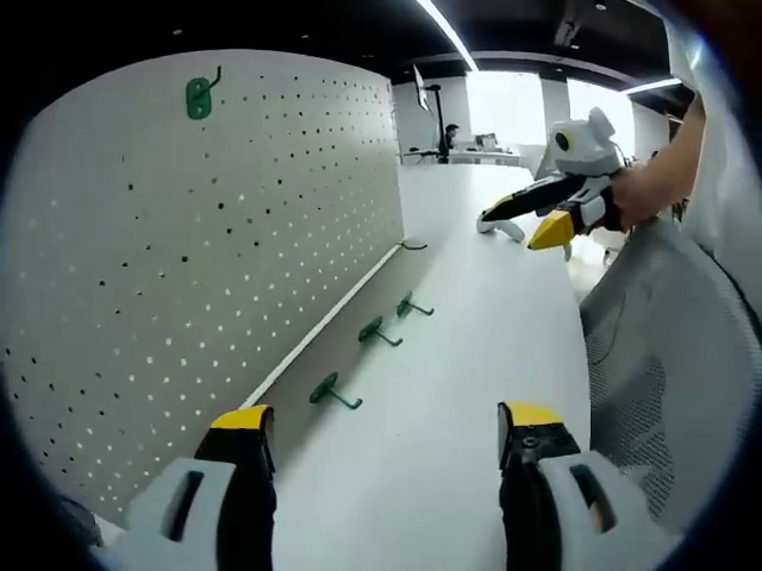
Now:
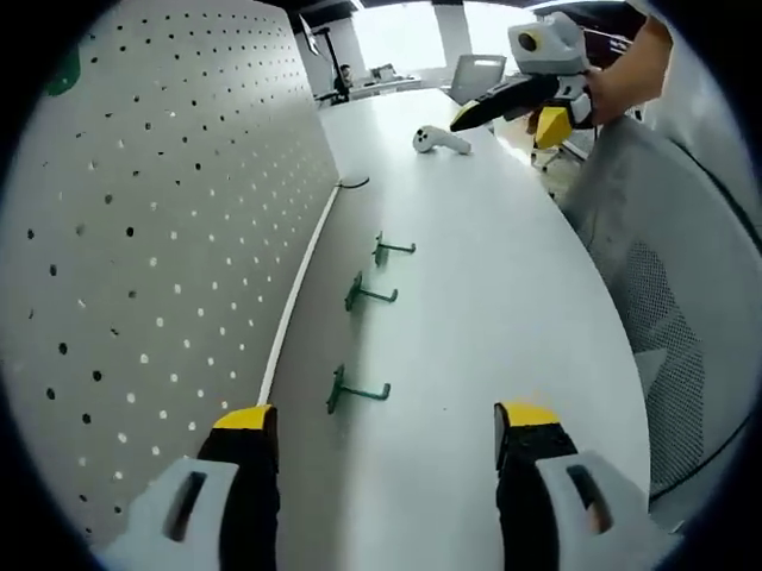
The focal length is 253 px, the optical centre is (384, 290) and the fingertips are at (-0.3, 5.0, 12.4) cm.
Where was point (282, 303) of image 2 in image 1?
[303, 333]
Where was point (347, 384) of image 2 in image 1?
[334, 389]
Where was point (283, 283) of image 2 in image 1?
[312, 316]
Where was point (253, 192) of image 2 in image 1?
[321, 231]
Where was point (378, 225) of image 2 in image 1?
[415, 285]
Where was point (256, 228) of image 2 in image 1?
[314, 259]
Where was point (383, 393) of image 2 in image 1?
[355, 404]
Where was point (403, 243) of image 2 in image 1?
[425, 305]
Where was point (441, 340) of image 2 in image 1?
[417, 385]
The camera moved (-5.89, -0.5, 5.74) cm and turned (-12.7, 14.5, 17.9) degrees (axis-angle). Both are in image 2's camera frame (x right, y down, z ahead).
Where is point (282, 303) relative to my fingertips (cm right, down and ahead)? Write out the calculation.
Match in image 1: (303, 333)
Lens distortion: too large to triangulate
Depth by eye: about 25.3 cm
Right of the camera: about -10.8 cm
Down from the camera: about 1.5 cm
Offset = (right, down, depth) - fingertips = (-10.8, 1.5, 25.3) - (-0.3, 5.0, 12.4) = (-10.5, -3.5, 12.9) cm
Between the fingers? no
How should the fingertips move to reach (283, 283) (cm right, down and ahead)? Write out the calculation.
Match in image 1: (312, 316)
Lens distortion: too large to triangulate
Depth by eye: about 25.7 cm
Right of the camera: about -10.8 cm
Down from the camera: about -0.7 cm
Offset = (right, down, depth) - fingertips = (-10.8, -0.7, 25.7) - (-0.3, 5.0, 12.4) = (-10.5, -5.7, 13.3) cm
Between the fingers? no
